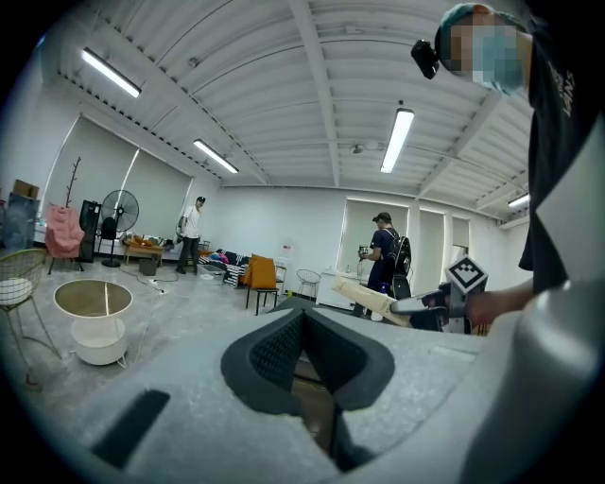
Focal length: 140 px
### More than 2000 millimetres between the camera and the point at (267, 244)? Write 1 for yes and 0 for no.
1

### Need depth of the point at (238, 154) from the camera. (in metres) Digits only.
2.645

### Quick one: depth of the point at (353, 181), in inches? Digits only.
125.3

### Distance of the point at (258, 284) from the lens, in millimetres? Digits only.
1943

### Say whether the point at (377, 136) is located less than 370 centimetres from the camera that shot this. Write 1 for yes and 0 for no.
1

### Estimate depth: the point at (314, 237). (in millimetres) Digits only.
3423

